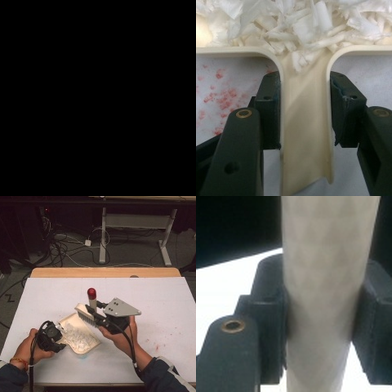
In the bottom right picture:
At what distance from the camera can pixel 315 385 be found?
105 millimetres

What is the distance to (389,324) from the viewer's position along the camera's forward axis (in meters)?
0.08

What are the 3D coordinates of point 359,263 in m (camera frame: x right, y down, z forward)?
(0.017, -0.008, 0.079)

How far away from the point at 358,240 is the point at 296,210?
17 millimetres

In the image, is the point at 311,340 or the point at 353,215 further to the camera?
the point at 311,340

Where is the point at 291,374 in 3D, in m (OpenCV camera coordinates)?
(-0.001, 0.029, 0.110)

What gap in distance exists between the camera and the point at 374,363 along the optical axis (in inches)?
3.26

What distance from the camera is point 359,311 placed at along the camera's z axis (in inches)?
3.48

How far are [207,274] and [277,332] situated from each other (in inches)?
15.63

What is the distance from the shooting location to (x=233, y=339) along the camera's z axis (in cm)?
6.8

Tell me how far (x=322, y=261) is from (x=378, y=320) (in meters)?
0.02

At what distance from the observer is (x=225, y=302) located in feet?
1.33

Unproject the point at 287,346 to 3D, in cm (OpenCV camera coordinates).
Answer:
(-0.2, 1.7, 10.1)

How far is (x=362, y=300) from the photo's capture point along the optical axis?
0.284 feet

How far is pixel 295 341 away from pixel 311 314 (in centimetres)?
1.4

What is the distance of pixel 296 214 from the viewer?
0.07m

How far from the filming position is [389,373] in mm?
84

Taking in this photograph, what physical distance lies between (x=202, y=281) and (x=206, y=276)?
18 mm

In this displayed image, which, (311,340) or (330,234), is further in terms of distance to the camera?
(311,340)

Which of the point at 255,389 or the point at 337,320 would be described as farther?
the point at 337,320
